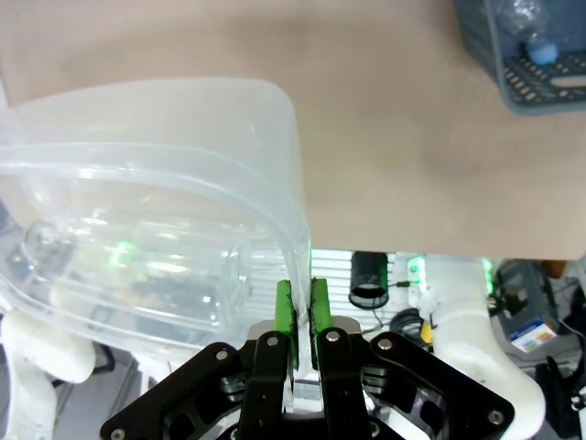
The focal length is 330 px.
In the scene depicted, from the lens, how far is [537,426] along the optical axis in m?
0.33

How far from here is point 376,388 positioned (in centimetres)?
10.3

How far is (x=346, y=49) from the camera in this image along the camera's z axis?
0.979 feet

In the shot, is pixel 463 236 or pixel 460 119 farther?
pixel 463 236

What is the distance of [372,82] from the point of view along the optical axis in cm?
31.7

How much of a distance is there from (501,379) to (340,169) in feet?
1.26

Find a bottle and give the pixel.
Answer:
(138,266)

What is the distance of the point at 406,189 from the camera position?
396 mm

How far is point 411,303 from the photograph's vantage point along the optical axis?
728 millimetres

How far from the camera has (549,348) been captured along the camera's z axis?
1.93m

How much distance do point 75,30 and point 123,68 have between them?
9.4 centimetres

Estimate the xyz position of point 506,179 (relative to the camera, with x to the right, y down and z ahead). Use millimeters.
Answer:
(268, -60, 356)

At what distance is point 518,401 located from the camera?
355 millimetres

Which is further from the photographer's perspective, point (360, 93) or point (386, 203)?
point (386, 203)

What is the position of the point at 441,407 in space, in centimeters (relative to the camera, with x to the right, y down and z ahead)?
(4.2, 5.1, 7.8)

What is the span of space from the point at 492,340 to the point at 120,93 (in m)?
0.65

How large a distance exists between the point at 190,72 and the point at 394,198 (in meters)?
0.29

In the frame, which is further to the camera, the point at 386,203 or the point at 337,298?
the point at 337,298
